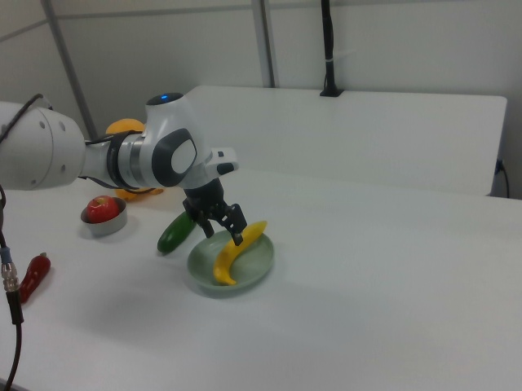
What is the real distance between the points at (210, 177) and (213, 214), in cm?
9.4
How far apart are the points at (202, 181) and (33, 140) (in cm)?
39.2
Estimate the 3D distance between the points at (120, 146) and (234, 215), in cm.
26.4
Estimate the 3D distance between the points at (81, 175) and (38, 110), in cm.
21.3
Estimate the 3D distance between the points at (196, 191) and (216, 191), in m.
0.041
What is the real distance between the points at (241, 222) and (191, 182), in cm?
14.5
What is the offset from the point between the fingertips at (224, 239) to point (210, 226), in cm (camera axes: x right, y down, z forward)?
-3.4, -2.8, 1.5
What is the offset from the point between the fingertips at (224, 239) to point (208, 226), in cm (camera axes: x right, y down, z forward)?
-3.7, -2.6, 1.1
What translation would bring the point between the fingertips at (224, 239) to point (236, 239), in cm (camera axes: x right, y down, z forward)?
2.9, -0.4, -4.2
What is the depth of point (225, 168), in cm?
95.0
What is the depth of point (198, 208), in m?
0.987
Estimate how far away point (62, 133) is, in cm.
62.6
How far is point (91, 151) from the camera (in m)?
0.834
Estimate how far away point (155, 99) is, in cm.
87.5
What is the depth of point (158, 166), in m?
0.818
